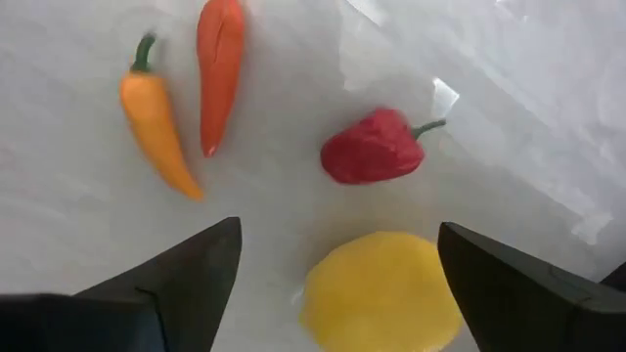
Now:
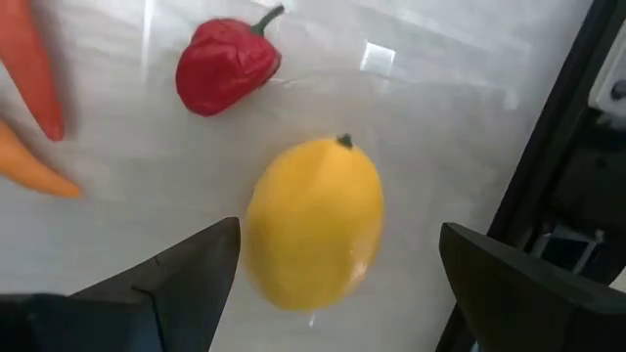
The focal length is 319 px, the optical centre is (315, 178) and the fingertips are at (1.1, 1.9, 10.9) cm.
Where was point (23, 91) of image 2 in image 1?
[203, 112]
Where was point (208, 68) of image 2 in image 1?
[365, 153]
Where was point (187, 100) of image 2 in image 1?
[330, 165]
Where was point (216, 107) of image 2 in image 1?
[352, 179]
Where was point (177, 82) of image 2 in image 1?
[326, 148]
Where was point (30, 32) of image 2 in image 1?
[233, 69]
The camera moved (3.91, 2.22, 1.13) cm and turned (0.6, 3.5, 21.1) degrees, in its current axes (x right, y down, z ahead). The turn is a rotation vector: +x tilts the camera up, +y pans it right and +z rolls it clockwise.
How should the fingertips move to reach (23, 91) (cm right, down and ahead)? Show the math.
Same point in image 1: (203, 112)
Lens distortion: small
Corrected for the turn = (203, 112) rotated by (-0.6, -3.5, -21.1) degrees = (165, 163)
Disparity in x = 165 - 23 = 142 px
Pixels from centre = 165 - 315 = -150 px
Depth = (focal length * move right - pixels from centre * move ahead) / disparity = (319 * 3.91 - (-150) * 1.13) / 142 = (1247.29 - (-169.5)) / 142 = 1416.79 / 142 = 10.0 cm
Right of the camera ~ -9.3 cm
Down from the camera ~ -2.8 cm
From the fingertips = (right, down, depth) - fingertips = (-9.3, -2.8, 10.0) - (1.1, 1.9, 10.9) = (-10.4, -4.7, -0.9) cm
Is that point where the fingertips would close? no
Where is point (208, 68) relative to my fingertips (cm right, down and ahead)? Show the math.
Same point in image 1: (365, 153)
Lens distortion: small
Corrected for the turn = (365, 153) rotated by (-0.6, -3.5, -21.1) degrees = (334, 144)
Disparity in x = 334 - 208 = 126 px
Pixels from centre = 334 - 315 = 19 px
Depth = (focal length * move right - pixels from centre * move ahead) / disparity = (319 * 3.91 - 19 * 1.13) / 126 = (1247.29 - 21.47) / 126 = 1225.82 / 126 = 9.7 cm
Right of the camera = (x - centre x) * depth / focal length = (208 - 315) * 9.7 / 319 = -3.3 cm
Down from the camera = (y - centre y) * depth / focal length = (68 - 178) * 9.7 / 319 = -3.3 cm
From the fingertips = (right, down, depth) - fingertips = (-3.3, -3.3, 9.7) - (1.1, 1.9, 10.9) = (-4.4, -5.2, -1.2) cm
Is that point where the fingertips would close? no
